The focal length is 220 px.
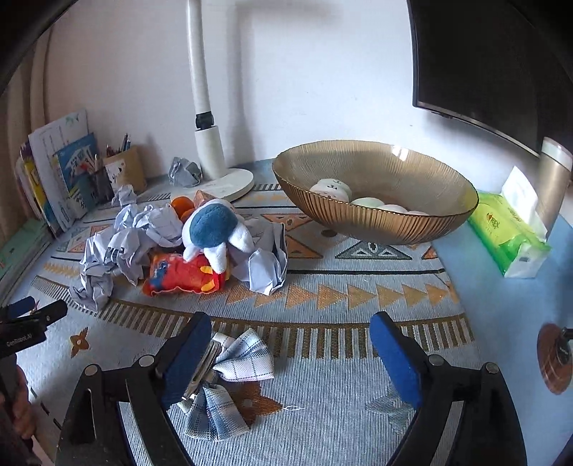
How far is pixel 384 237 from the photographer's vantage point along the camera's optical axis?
185 mm

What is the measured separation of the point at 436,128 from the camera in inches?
12.95

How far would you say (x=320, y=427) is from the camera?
10.5 centimetres

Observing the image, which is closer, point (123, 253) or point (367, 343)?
point (367, 343)

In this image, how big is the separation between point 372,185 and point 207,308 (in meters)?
0.31

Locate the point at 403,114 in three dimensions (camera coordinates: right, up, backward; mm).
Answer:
(224, 276, -329)

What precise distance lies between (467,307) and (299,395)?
172 mm

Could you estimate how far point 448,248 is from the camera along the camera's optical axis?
0.22 meters

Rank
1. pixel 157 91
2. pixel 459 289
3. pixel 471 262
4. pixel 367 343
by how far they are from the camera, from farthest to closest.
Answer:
pixel 157 91
pixel 471 262
pixel 459 289
pixel 367 343

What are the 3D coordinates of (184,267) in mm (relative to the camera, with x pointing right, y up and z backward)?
(-98, -13, -192)

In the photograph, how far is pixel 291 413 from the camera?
115 millimetres

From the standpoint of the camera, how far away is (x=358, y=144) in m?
0.34

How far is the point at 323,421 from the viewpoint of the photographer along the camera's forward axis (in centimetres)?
10.9

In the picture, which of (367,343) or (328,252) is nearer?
(367,343)

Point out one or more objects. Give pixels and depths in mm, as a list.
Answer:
- plaid bow [229, 376]: 127 mm
- plush pops [331, 188]: 255 mm
- lamp [211, 143]: 342 mm
- bowl [376, 215]: 159 mm

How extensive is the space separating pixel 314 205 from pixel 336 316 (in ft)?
0.32

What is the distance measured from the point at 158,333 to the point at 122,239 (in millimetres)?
107

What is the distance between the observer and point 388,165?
0.33m
